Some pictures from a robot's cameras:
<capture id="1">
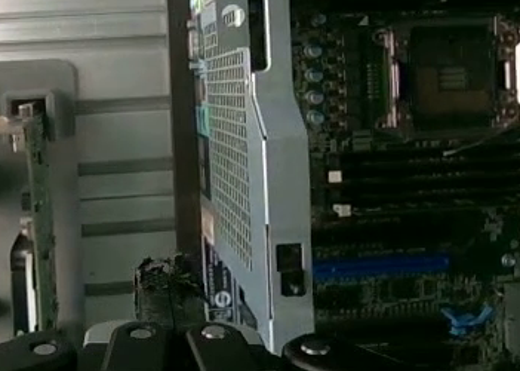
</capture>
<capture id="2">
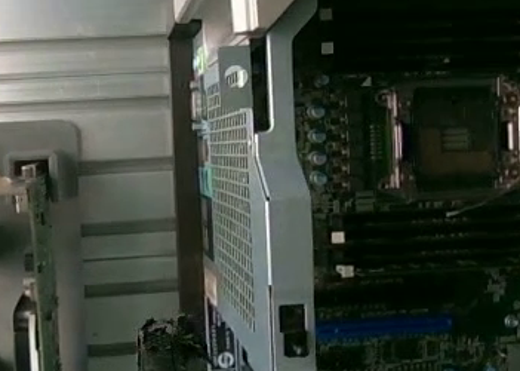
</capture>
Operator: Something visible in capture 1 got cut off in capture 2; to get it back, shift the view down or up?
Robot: down
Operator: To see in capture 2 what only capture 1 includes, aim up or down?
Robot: down
